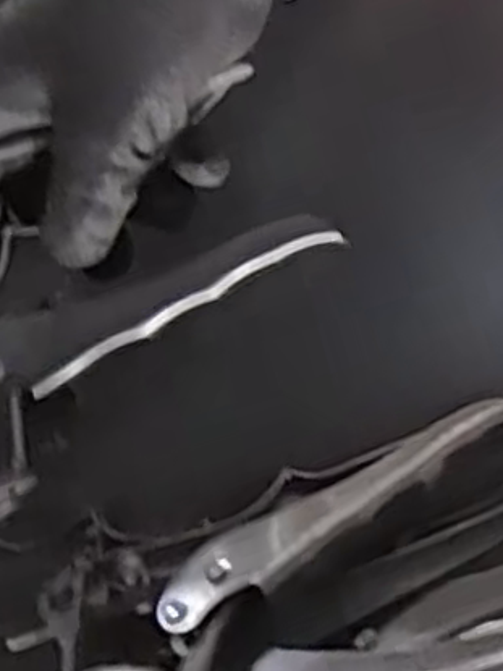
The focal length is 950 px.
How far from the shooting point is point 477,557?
0.317m

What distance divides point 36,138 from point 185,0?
0.222 ft

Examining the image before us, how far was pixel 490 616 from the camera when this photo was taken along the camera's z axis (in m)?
0.307

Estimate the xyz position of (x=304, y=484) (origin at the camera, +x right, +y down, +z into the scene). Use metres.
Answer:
(0.019, 0.049, 0.341)

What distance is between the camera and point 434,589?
0.318 m

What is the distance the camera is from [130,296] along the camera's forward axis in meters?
0.308

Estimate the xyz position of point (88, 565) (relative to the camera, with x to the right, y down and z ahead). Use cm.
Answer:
(-5.2, 7.2, 34.1)

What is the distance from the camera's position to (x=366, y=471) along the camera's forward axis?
33.2 centimetres

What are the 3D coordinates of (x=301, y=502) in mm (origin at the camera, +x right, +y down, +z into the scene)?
(18, 53, 331)

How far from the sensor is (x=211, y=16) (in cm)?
26.1

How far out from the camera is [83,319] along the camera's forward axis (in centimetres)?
30.9

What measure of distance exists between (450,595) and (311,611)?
4.5cm

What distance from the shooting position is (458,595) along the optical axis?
12.33 inches

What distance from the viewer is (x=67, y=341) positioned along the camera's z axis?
0.309 metres
